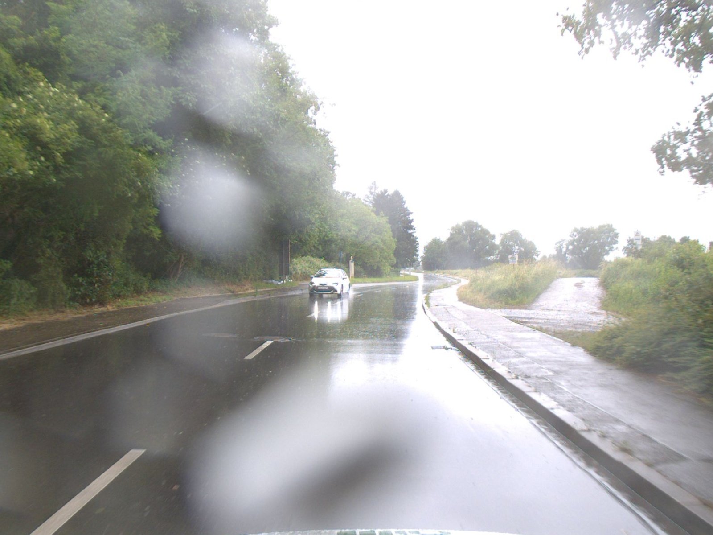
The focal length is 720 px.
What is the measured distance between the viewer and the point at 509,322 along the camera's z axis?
18578mm

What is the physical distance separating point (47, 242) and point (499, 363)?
14.0m

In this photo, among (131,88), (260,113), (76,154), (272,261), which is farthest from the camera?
(272,261)

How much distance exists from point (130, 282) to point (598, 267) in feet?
63.9

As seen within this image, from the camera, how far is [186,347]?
30.6 metres

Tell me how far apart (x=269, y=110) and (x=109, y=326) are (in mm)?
17155

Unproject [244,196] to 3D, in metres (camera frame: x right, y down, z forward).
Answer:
(-5.19, -3.12, 33.35)

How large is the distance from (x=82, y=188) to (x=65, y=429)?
6.18m

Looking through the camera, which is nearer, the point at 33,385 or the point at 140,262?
the point at 33,385

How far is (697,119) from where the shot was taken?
12.0 m

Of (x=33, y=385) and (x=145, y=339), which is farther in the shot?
(x=145, y=339)

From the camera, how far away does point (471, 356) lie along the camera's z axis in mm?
12459

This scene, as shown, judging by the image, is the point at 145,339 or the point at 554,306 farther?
the point at 145,339

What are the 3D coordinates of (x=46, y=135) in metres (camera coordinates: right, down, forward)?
(-7.25, -2.95, 16.82)

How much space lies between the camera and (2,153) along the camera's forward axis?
13929mm

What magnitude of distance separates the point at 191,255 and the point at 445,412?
24.5 meters

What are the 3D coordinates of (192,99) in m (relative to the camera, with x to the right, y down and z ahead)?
(-6.03, -5.88, 26.40)

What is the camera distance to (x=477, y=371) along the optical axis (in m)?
11.1

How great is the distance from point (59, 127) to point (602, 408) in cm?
1677

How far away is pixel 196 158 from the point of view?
27.1 meters

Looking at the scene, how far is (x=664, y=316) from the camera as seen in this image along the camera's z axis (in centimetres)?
1033

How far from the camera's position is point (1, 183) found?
52.5 feet

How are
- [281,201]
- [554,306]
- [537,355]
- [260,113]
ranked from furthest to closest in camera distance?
[281,201] > [260,113] > [554,306] > [537,355]
